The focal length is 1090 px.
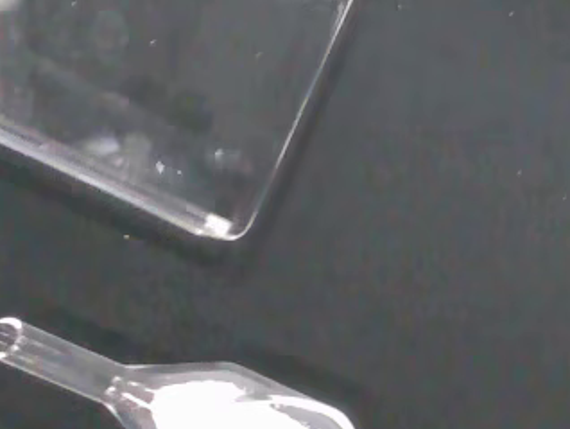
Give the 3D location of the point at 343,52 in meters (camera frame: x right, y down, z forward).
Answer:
(0.018, -0.051, 0.347)

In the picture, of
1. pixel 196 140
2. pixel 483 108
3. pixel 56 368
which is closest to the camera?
pixel 56 368

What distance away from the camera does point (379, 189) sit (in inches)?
13.36

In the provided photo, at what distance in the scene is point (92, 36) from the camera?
0.330 meters

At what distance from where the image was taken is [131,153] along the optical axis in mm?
324

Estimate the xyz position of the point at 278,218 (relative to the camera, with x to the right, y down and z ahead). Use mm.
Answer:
(-2, 1, 330)

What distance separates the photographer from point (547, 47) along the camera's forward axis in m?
0.364

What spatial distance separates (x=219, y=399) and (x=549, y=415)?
10.5 centimetres

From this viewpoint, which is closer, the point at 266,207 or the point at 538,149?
the point at 266,207

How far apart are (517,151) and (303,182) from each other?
7.3 centimetres

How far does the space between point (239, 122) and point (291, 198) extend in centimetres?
2.8

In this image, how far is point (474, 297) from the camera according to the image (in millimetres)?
338

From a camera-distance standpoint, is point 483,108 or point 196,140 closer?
point 196,140

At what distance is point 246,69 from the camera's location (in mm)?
338

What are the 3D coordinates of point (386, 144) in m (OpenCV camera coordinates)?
(0.032, -0.022, 0.343)

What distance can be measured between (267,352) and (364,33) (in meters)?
0.108

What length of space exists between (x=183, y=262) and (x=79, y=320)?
33 mm

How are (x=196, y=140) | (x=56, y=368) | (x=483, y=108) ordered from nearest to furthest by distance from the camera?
1. (x=56, y=368)
2. (x=196, y=140)
3. (x=483, y=108)

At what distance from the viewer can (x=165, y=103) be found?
33.0cm

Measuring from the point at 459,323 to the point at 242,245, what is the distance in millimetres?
71

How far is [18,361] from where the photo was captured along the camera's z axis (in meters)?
0.303

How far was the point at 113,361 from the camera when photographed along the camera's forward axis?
1.007 feet
